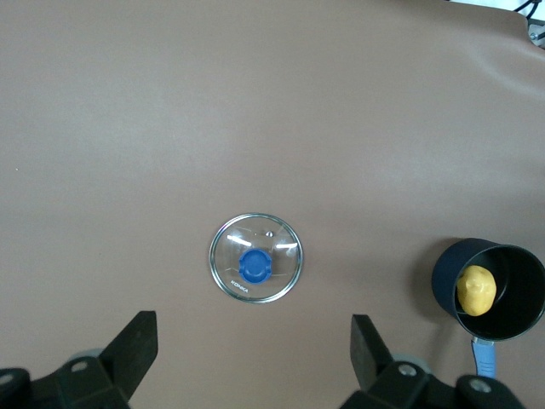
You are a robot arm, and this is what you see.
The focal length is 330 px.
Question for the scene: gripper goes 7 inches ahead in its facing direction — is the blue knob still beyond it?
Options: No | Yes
Yes
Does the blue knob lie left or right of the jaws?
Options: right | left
left
